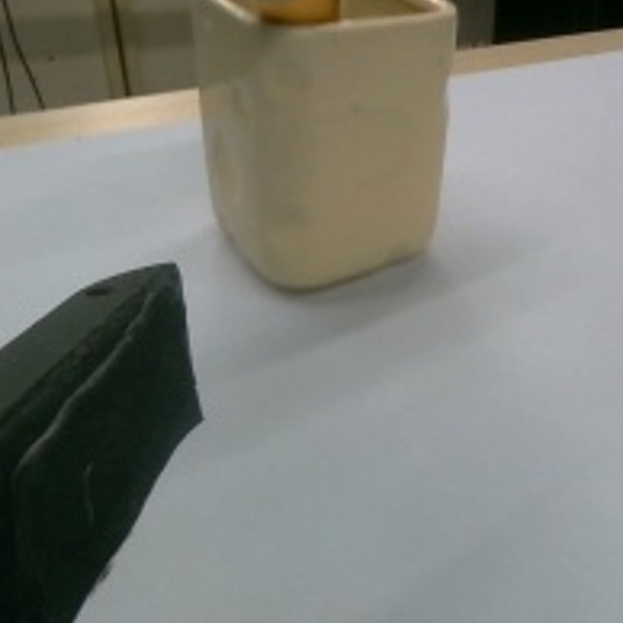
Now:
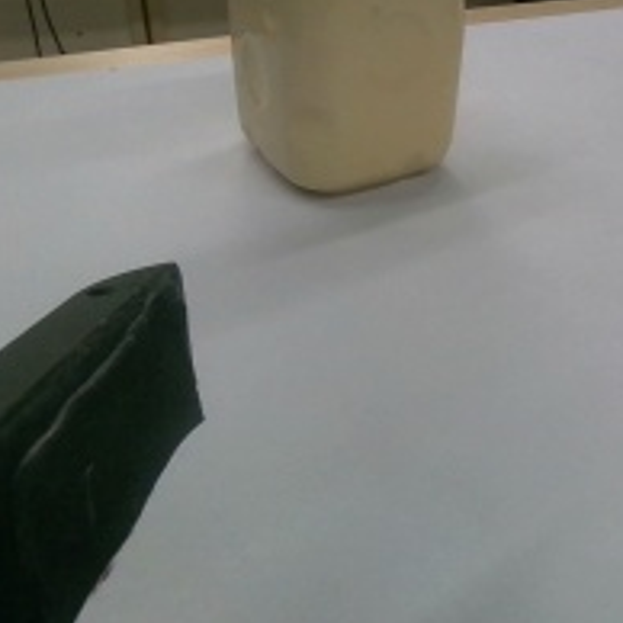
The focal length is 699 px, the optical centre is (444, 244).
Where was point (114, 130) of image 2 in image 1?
[79, 212]
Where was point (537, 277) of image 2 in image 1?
[527, 386]
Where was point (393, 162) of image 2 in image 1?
[374, 253]
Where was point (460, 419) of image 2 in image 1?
[450, 572]
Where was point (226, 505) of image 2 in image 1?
out of view
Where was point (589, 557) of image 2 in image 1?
out of view
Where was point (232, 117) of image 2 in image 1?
[205, 193]
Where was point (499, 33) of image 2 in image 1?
[479, 86]
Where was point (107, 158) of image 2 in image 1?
[71, 249]
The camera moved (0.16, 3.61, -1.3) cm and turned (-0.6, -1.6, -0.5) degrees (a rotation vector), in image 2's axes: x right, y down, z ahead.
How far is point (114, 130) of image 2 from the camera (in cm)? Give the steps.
In image 1: (79, 212)
Lens distortion: small
Without the rotation = (79, 212) rotated by (0.6, 1.6, 0.5) degrees = (104, 202)
Disparity in y = 202 − 130 = 72 px
Pixels from centre = 202 − 244 = -42 px
Depth = (focal length × move down − pixels from centre × move ahead) ÷ disparity = (699 × 3.61 − (-42) × (-1.3)) ÷ 72 = (2523.39 − 54.6) ÷ 72 = 2468.79 ÷ 72 = 34.3 cm
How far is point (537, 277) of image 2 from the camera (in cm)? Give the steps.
In image 1: (527, 386)
Lens distortion: small
Without the rotation = (527, 386) rotated by (0.6, 1.6, 0.5) degrees = (545, 380)
Disparity in y = 380 − 277 = 103 px
Pixels from centre = 380 − 244 = 136 px
Depth = (focal length × move down − pixels from centre × move ahead) ÷ disparity = (699 × 3.61 − 136 × (-1.3)) ÷ 103 = (2523.39 − (-176.8)) ÷ 103 = 2700.19 ÷ 103 = 26.2 cm
